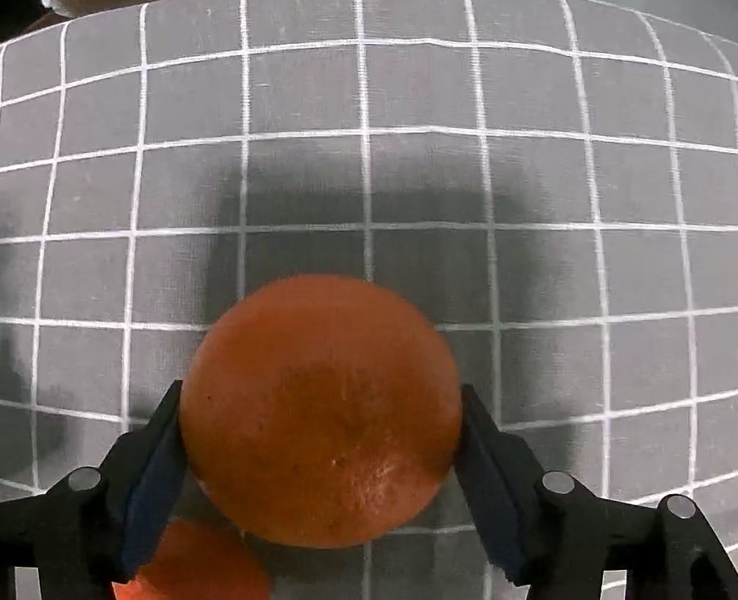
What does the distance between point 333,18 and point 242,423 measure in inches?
5.23

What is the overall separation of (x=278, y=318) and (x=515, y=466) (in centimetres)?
5.7

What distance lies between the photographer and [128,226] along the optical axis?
0.14 meters

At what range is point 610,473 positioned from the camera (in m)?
0.13

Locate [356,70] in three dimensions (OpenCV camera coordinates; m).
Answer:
(-0.003, -0.077, 0.140)

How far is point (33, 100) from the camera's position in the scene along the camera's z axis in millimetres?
139

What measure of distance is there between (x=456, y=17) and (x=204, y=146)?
0.10 metres

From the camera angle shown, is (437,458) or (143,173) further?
(143,173)

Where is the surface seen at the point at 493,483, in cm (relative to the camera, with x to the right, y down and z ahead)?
(2.5, 3.6, 8.2)

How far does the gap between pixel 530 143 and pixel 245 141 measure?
0.321ft

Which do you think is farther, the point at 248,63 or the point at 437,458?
the point at 248,63

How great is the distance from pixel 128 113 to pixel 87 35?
4.5cm

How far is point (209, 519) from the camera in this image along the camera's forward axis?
128mm

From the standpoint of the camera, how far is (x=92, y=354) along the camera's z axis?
136 mm

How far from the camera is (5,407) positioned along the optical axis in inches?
5.06

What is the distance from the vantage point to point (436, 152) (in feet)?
0.47

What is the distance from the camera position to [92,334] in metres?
0.14

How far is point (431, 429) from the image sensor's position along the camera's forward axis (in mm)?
93

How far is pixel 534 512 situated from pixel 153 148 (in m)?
0.16

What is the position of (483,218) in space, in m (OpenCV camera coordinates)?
(0.038, -0.026, 0.143)
